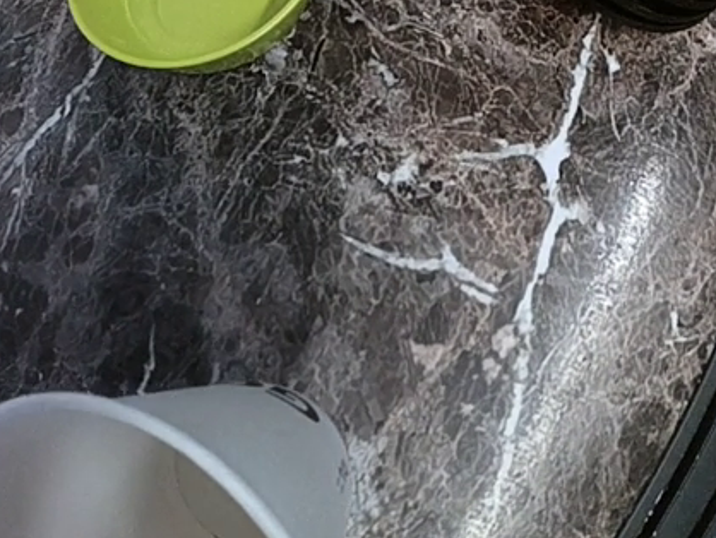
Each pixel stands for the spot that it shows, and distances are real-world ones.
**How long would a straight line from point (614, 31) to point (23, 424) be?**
About 281 millimetres

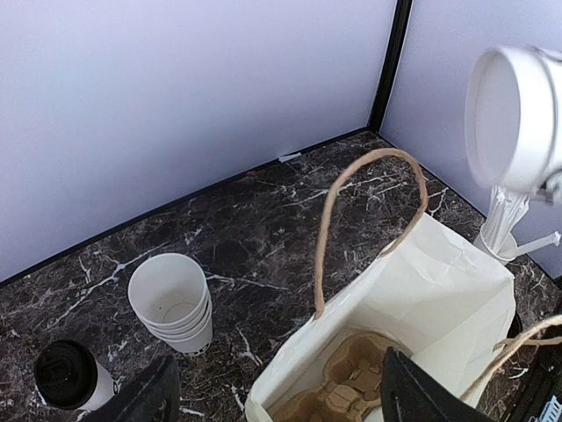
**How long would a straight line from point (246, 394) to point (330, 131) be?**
About 673 millimetres

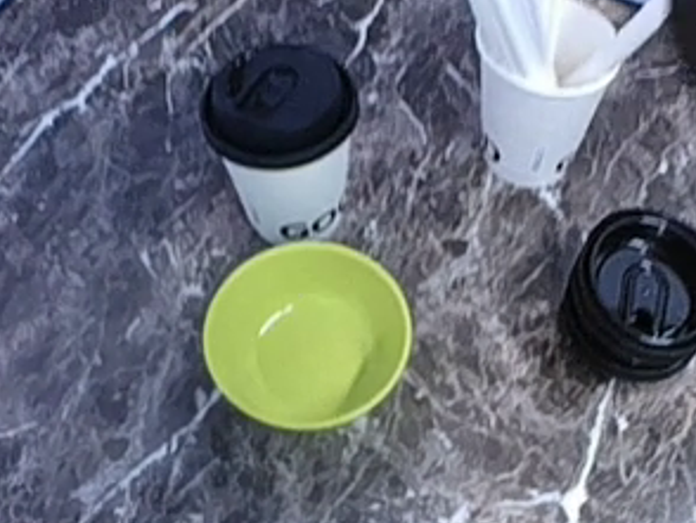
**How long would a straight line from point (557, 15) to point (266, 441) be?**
About 304 millimetres

